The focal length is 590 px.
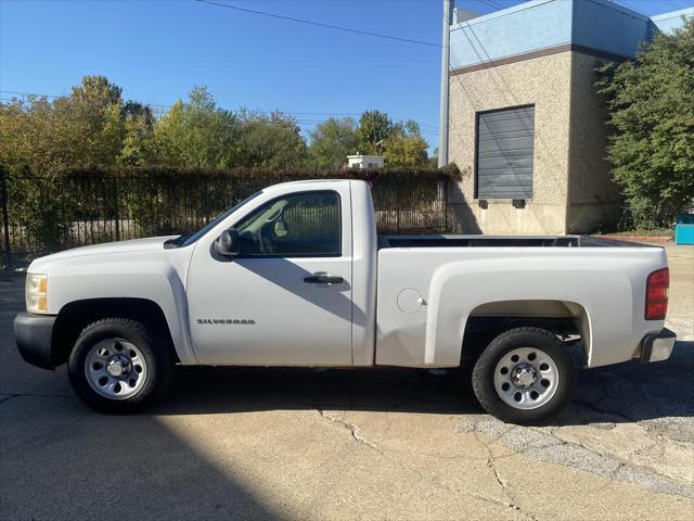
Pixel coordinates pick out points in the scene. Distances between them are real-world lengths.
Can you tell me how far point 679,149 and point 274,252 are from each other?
59.3 ft

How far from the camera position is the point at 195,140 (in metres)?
37.2

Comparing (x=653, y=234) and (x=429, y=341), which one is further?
(x=653, y=234)

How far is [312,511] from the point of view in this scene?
11.2ft

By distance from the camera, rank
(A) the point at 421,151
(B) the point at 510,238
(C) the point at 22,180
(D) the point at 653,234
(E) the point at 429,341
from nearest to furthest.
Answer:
(E) the point at 429,341, (B) the point at 510,238, (C) the point at 22,180, (D) the point at 653,234, (A) the point at 421,151

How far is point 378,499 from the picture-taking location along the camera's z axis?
11.6ft

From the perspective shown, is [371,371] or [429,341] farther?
[371,371]

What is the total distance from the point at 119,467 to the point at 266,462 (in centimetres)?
97

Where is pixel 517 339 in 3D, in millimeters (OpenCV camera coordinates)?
(1337, 615, 4648)

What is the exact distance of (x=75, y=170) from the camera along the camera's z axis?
1497 cm

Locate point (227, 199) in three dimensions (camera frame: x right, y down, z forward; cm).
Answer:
(-353, -181, 1752)

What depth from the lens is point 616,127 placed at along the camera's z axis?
2164cm

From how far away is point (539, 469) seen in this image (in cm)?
398

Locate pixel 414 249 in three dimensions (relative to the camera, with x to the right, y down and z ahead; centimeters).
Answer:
(53, -9, 461)

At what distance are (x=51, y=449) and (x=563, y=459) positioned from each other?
3.60 metres

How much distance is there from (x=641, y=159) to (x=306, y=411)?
728 inches

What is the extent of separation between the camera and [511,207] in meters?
23.2

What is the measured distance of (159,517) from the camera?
3355mm

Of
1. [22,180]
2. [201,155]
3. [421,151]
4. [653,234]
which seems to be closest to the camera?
[22,180]

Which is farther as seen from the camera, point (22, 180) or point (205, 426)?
point (22, 180)

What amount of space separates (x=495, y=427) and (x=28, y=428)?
3.64 m

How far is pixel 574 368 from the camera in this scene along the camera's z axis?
15.4ft

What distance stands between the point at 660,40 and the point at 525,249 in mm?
19563
